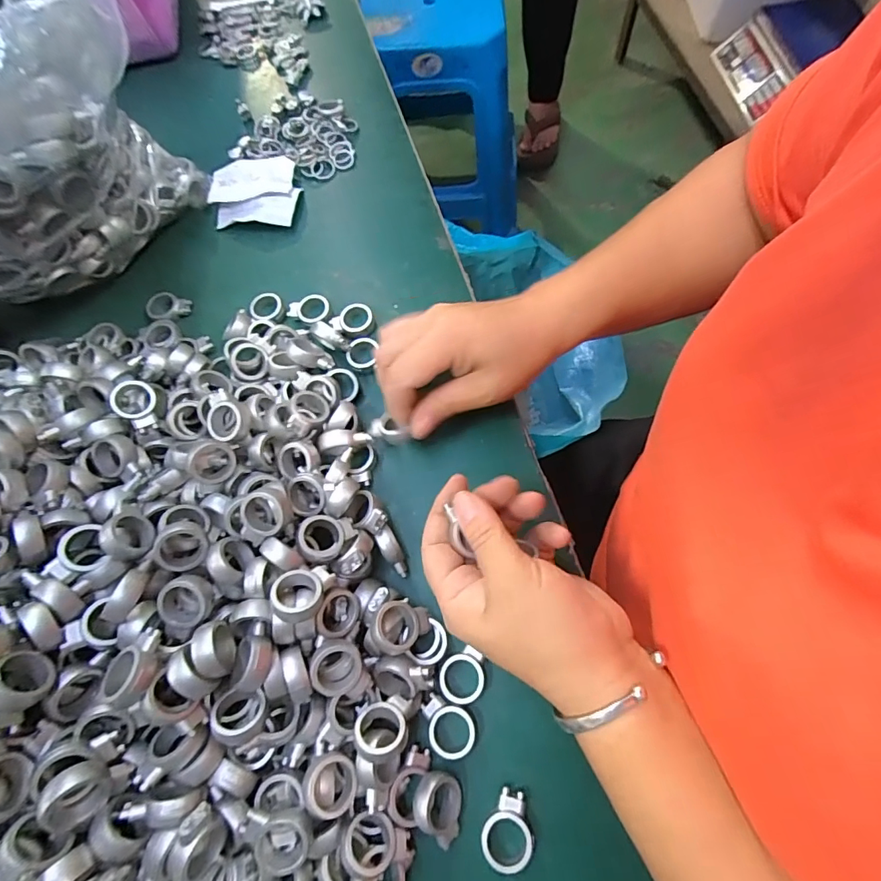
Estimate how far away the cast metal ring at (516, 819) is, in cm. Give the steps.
Edge pixels: (502, 788), (521, 873)
Actual size: about 4.5 cm
Size in pixels = sqrt((521 - 502)^2 + (873 - 788)^2) = 87 px
Focal length: about 460 px
Depth = focal length * actual size / size in pixels = 460 * 4.5 / 87 = 23.8 cm
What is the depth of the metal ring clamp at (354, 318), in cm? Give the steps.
Edge pixels: (341, 332), (370, 308)
Actual size: about 3.0 cm
Size in pixels = sqrt((370 - 341)^2 + (332 - 308)^2) = 38 px
Depth = focal length * actual size / size in pixels = 460 * 3.0 / 38 = 36.3 cm
